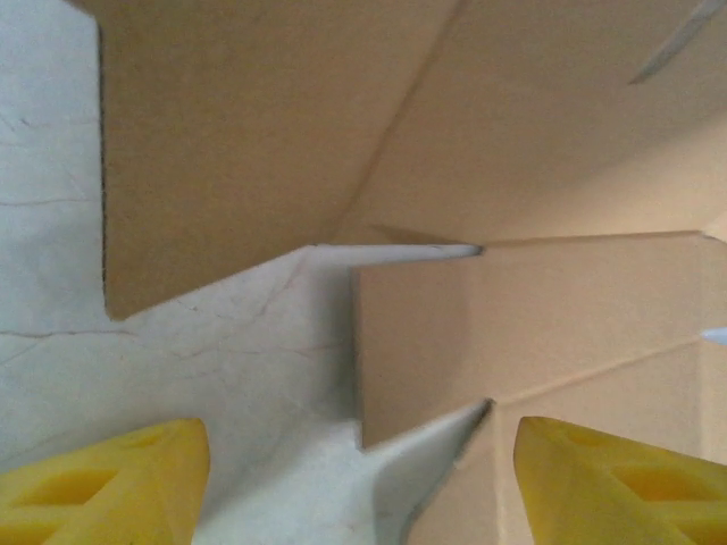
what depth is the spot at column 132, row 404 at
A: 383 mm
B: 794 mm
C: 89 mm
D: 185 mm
C
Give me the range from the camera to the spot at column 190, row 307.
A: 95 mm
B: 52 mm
A
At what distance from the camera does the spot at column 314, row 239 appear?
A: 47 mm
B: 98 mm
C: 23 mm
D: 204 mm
B
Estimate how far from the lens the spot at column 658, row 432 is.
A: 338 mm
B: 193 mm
B
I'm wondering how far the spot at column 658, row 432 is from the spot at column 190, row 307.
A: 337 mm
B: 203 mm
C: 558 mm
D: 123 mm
B
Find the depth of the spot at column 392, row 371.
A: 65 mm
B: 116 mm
B
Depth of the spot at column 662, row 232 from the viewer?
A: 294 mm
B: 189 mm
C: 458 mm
B
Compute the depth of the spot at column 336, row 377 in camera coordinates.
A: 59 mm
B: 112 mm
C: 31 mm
B
